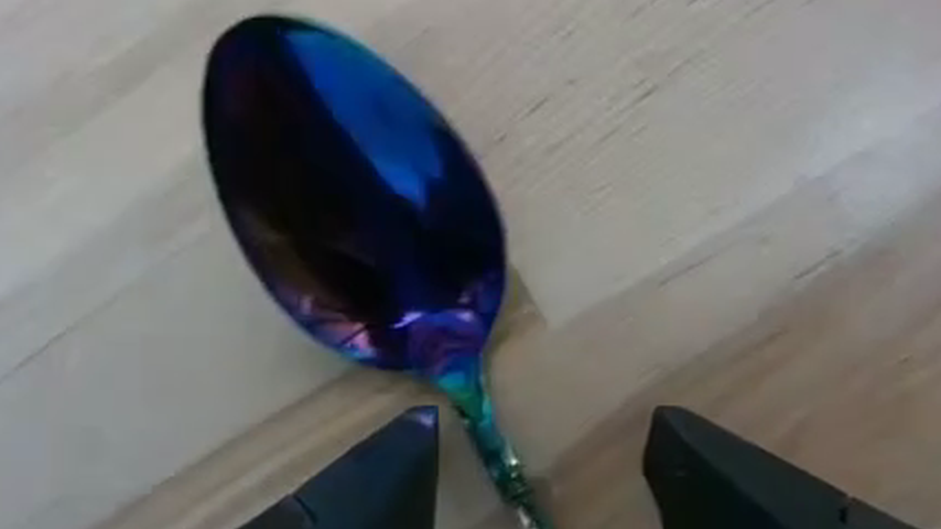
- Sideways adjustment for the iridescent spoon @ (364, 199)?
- From here, 2.8 cm to the left.
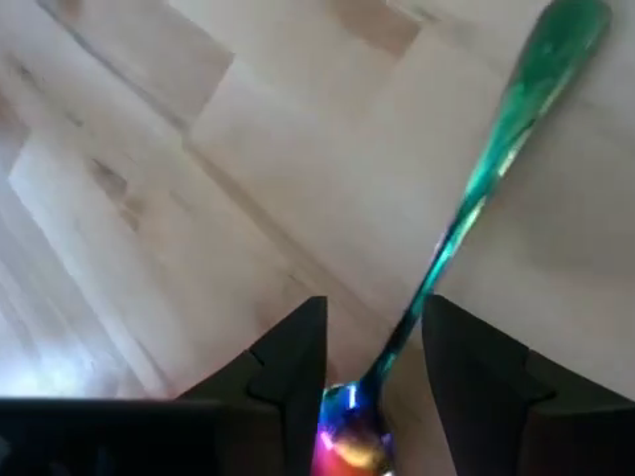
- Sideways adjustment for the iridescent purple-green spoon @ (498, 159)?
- From here, 3.2 cm to the right.
